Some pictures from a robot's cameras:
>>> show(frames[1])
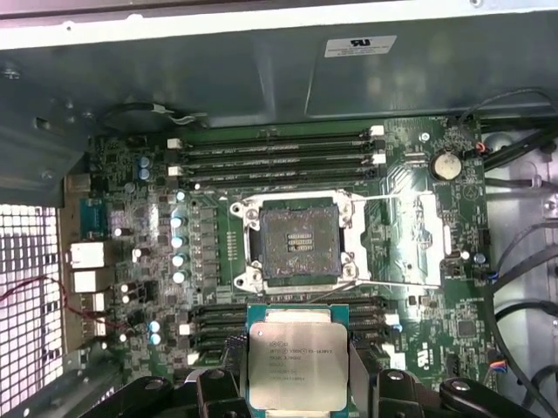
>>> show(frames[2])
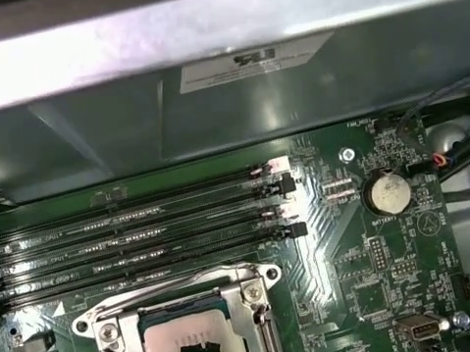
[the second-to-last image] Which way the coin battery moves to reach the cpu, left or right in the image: left.
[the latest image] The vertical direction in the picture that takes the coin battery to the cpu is down.
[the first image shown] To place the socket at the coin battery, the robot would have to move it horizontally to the right in the image.
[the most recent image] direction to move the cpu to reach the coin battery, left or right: right
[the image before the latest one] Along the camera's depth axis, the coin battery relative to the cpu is farther.
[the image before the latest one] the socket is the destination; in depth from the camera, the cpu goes farther
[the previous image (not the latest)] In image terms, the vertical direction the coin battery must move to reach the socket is down.
